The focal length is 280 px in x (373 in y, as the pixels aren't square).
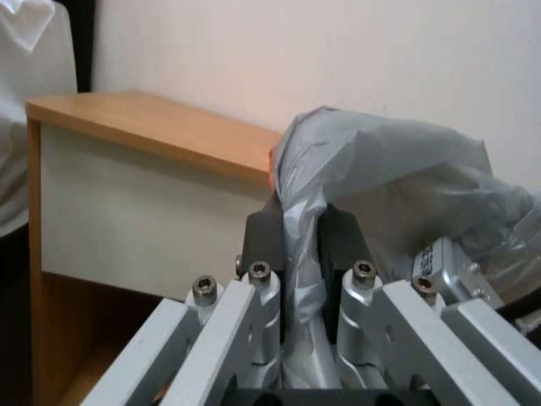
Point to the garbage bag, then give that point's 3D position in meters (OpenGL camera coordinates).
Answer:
(384, 163), at (0.055, 0.014, -0.132)

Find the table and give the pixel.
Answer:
[141, 123]

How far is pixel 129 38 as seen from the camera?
0.591 m

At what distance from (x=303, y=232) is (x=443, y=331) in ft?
0.186

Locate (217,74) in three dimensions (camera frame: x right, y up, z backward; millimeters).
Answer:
(-116, 213, -622)

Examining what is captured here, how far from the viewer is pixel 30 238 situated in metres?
0.337

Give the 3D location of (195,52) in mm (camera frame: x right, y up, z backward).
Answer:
(-162, 245, -607)

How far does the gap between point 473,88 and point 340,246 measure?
764 millimetres

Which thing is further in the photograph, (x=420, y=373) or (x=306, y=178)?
(x=306, y=178)

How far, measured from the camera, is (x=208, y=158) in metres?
0.307

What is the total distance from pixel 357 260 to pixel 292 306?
2.8 cm

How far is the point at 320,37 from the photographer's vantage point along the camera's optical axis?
0.620 m

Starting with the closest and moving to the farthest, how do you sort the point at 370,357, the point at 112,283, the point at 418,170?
the point at 370,357
the point at 418,170
the point at 112,283

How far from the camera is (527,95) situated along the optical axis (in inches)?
26.76

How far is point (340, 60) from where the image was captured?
634 mm

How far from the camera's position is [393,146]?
13.0 centimetres

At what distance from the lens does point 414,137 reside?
0.429 ft

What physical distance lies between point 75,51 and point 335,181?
2.096 ft

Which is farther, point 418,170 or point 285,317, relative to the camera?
point 418,170
